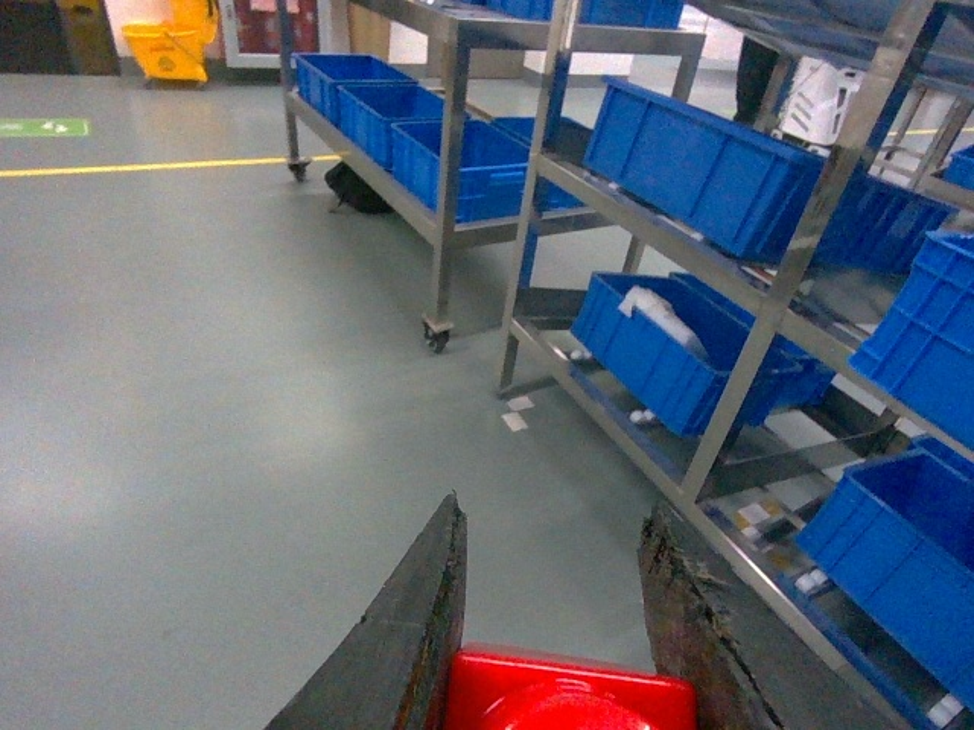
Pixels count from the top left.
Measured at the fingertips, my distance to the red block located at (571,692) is 1.2 in.
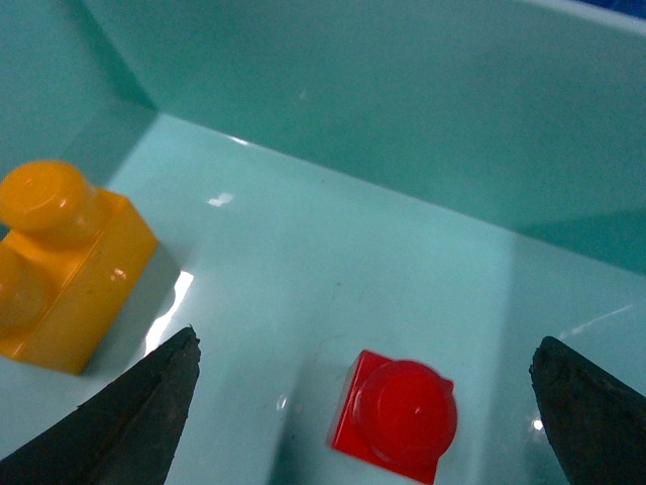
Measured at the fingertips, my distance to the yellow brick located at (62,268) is 4.0 in.
